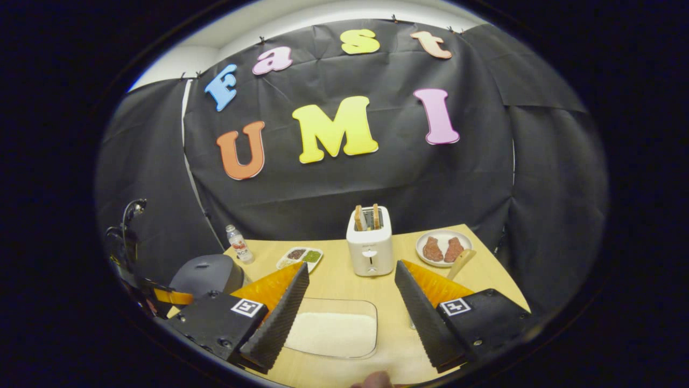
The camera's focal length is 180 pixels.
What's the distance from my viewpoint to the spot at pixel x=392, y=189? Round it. About 74 cm
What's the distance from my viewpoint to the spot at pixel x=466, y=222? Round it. About 74 cm
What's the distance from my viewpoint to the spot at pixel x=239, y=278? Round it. About 31 cm
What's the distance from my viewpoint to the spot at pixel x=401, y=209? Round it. About 77 cm
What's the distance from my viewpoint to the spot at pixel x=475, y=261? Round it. About 40 cm
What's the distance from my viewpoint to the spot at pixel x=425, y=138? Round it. About 66 cm
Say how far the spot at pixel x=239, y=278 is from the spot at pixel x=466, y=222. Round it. About 99 cm
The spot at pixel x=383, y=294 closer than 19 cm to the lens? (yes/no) No
